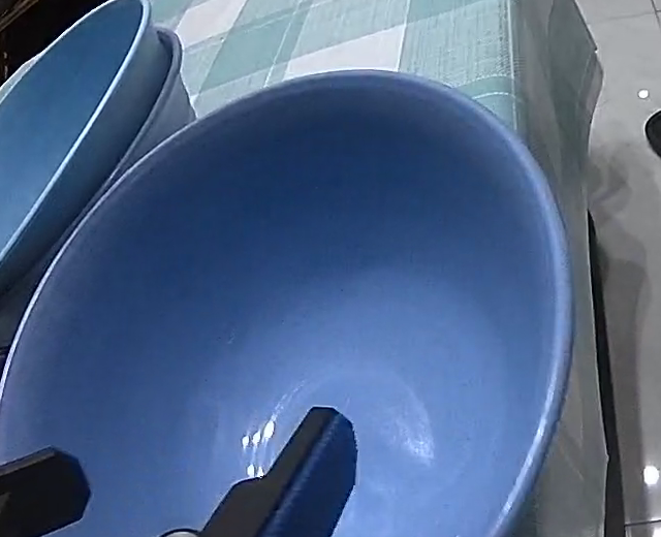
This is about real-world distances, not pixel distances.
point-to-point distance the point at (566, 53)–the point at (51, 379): 0.396 metres
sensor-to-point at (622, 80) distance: 0.846 metres
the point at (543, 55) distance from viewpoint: 0.343 metres
